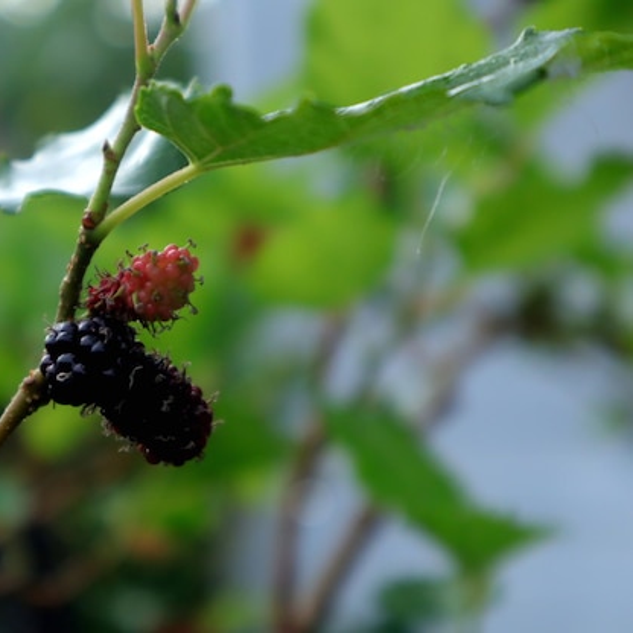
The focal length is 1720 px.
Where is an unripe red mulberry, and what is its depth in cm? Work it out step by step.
Pixel: (148, 286)
Endpoints: (89, 309), (198, 265)
Size in the image = sqrt((198 - 89)**2 + (309 - 265)**2) = 118 px
True size ~ 1.6 cm
Depth = focal length * true size / size in the image = 1720 * 1.6 / 118 = 23.3 cm
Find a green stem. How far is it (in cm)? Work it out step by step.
Pixel: (145, 200)
Endpoints: (92, 235), (200, 166)
Size in the image = sqrt((200 - 92)**2 + (235 - 166)**2) = 128 px
True size ~ 1.6 cm
Depth = focal length * true size / size in the image = 1720 * 1.6 / 128 = 21.5 cm
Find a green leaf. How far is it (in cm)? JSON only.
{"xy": [76, 166], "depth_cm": 26.1}
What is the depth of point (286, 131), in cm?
21.2
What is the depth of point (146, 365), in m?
0.23
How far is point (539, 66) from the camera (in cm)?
20.3
